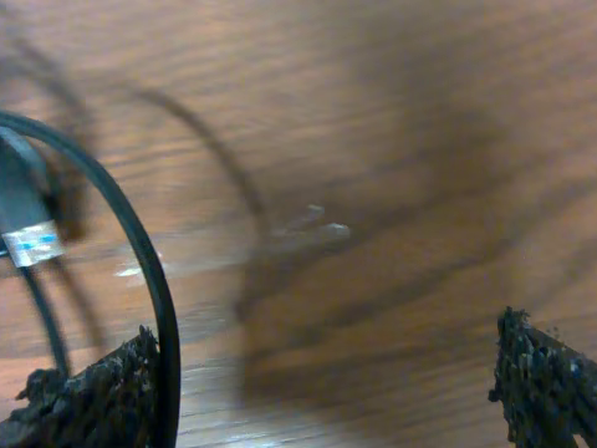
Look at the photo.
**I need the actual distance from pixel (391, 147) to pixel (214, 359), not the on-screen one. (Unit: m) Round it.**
0.10 meters

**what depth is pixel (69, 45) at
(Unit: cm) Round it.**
18 centimeters

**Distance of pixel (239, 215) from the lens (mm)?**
155 millimeters

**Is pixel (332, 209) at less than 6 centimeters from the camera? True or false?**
False

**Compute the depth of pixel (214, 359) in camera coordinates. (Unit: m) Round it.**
0.14 meters

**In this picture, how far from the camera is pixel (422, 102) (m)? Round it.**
0.16 meters

